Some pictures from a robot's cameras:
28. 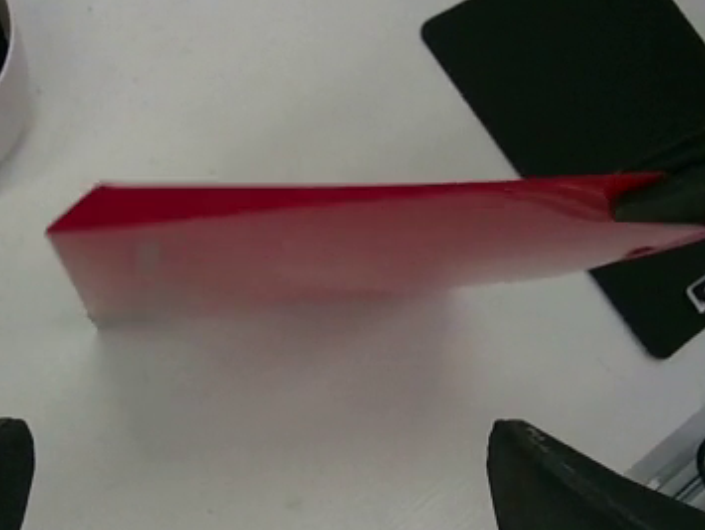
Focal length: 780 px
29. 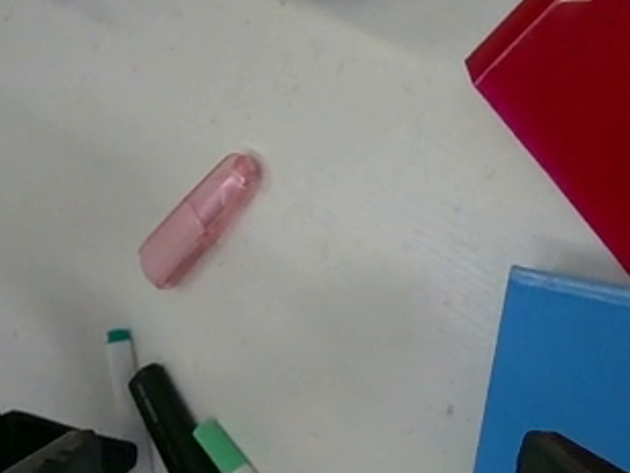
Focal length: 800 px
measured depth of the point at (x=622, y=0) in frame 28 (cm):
66.8
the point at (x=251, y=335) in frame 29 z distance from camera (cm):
37.9
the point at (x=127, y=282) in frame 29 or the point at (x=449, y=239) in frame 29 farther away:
point at (x=127, y=282) in frame 29
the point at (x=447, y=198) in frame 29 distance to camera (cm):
31.6
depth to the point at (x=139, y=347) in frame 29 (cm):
42.8
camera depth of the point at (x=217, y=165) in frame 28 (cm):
53.5
